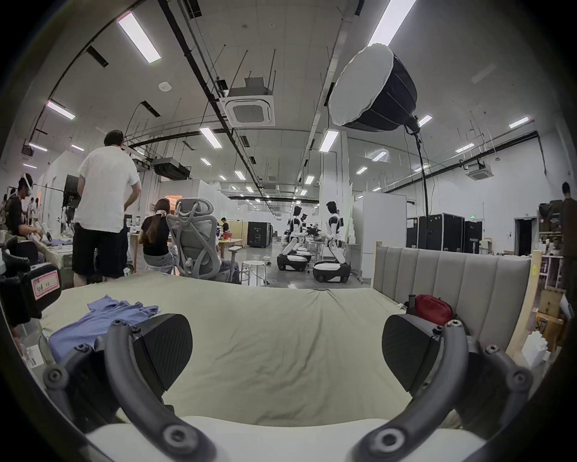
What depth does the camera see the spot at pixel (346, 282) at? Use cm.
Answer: Approximately 300.7 centimeters
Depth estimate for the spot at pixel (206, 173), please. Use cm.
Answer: Approximately 761.9 centimeters
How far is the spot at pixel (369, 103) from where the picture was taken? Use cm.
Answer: Approximately 81.0 centimeters
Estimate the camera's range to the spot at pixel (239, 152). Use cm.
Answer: Approximately 543.2 centimeters
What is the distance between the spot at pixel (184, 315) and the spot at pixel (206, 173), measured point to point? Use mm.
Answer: Approximately 8513 millimeters
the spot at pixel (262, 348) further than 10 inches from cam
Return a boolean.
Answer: True
